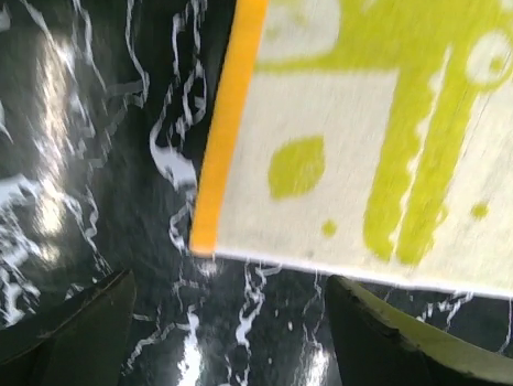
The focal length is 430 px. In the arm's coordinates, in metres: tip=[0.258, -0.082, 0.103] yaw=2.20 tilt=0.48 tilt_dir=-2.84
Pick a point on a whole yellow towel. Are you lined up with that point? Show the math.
Whole yellow towel: pixel (399, 135)
Going straight down, the gripper lands at: (203, 199)
Offset right in the image ≈ 0.107 m
Offset up in the image ≈ 0.032 m
Image right, in the arm's axes = (cos(yaw), sin(yaw)) = (cos(2.20), sin(2.20)) = (-0.589, 0.808)
Image up, in the arm's axes = (-sin(yaw), cos(yaw)) = (-0.808, -0.589)
Move = offset right × image right + offset up × image up = 0.107 × (-0.589, 0.808) + 0.032 × (-0.808, -0.589) = (-0.089, 0.068) m
Goal = tip + move = (0.258, -0.082) + (-0.089, 0.068) = (0.169, -0.014) m
Distance to move = √((-0.089)² + 0.068²) = 0.112 m
Lined up (within 0.02 m)? 0.112 ≥ 0.02, so no
